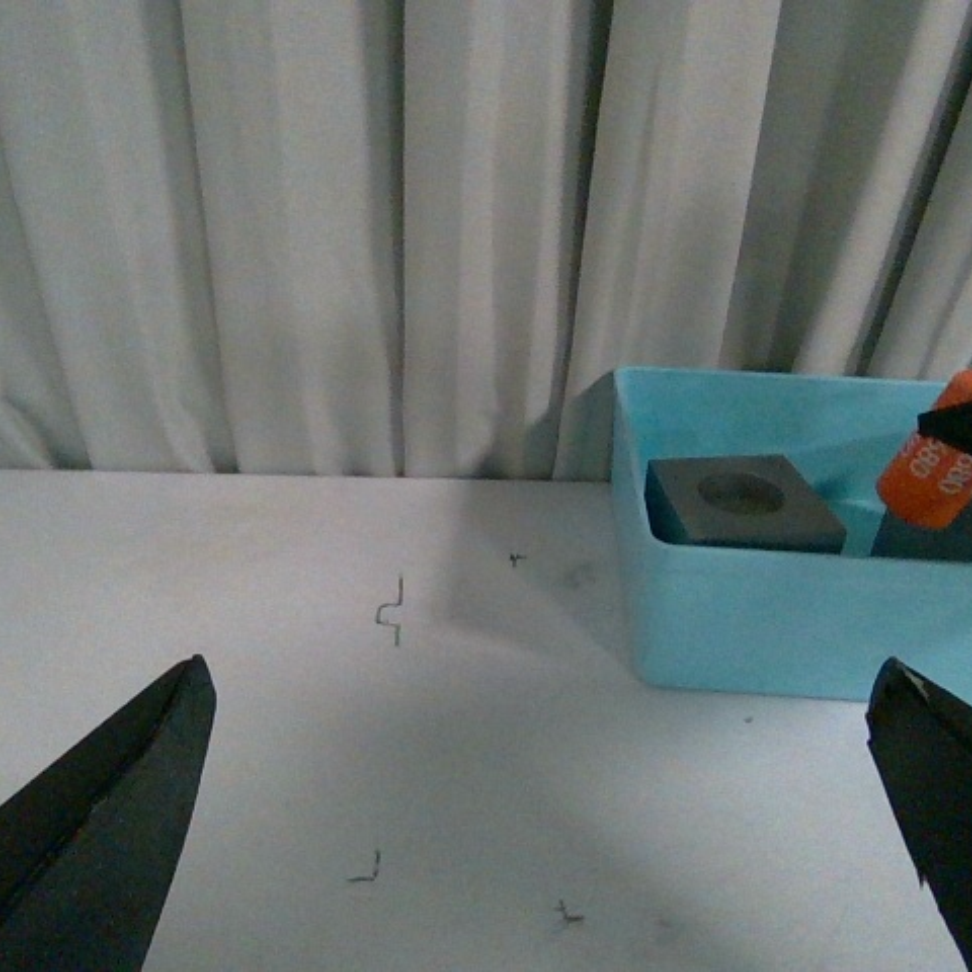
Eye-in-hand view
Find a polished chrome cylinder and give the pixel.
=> The camera can't see the polished chrome cylinder from here.
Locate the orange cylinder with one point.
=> [936, 472]
